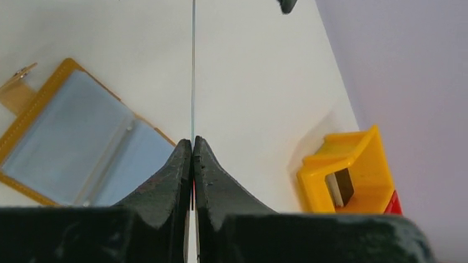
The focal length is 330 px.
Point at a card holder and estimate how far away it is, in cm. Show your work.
Position in the image: (77, 147)
Edge pixels: (33, 198), (116, 96)
Size in pixels = sqrt((116 - 33)^2 + (198 - 96)^2) = 132 px
True size: about 10.2 cm
Depth = focal length * true size / size in pixels = 330 * 10.2 / 132 = 25.5 cm
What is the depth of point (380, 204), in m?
0.514
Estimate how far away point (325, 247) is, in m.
0.032
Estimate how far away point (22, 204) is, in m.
0.224
